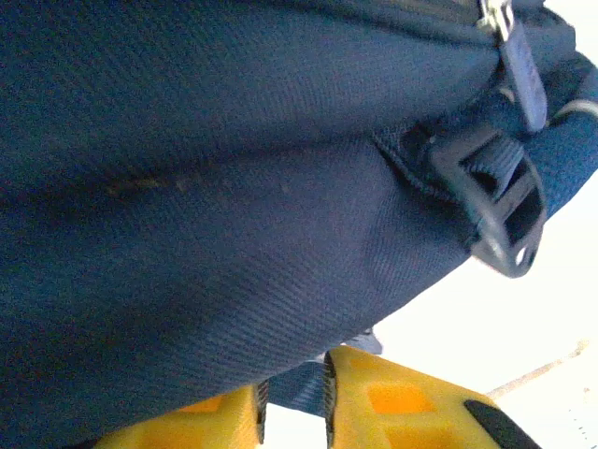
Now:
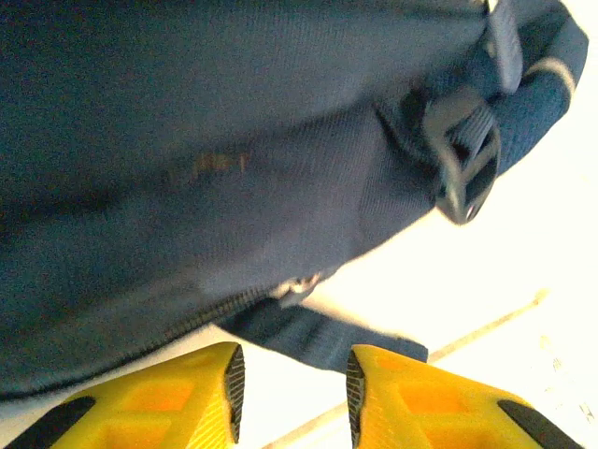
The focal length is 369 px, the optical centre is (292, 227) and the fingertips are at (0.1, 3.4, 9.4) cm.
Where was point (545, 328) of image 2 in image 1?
[589, 380]
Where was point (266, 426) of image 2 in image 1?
out of view
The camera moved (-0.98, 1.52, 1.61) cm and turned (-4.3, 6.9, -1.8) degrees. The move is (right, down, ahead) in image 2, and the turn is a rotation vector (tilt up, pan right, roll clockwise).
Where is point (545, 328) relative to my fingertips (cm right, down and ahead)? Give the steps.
In image 1: (589, 380)
Lens distortion: small
Corrected for the turn = (589, 380) rotated by (4.3, -6.9, 1.8) degrees = (512, 345)
Parallax in x = 512 - 545 = -33 px
Pixels from centre = 512 - 292 = 220 px
Depth = (focal length · move right - pixels from centre · move ahead) / parallax = (369 · (-0.98) - 220 · 1.61) / (-33) = (-361.62 - 354.2) / (-33) = -715.82 / (-33) = 21.7 cm
Right of the camera ≈ 15.1 cm
Down from the camera ≈ 6.0 cm
Offset = (right, down, depth) - fingertips = (15.1, 6.0, 21.7) - (0.1, 3.4, 9.4) = (15.0, 2.6, 12.3) cm
Is that point where the fingertips would close? no
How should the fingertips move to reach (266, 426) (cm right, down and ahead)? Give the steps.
In image 1: out of view, so can't triangulate
Depth by eye ≈ 16.6 cm
Right of the camera = (x - centre x) · depth / focal length = (266 - 292) · 16.6 / 369 = -1.2 cm
Down from the camera = (y - centre y) · depth / focal length = (426 - 227) · 16.6 / 369 = 9.0 cm
Offset = (right, down, depth) - fingertips = (-1.2, 9.0, 16.6) - (0.1, 3.4, 9.4) = (-1.3, 5.6, 7.2) cm
Is that point where the fingertips would close? no
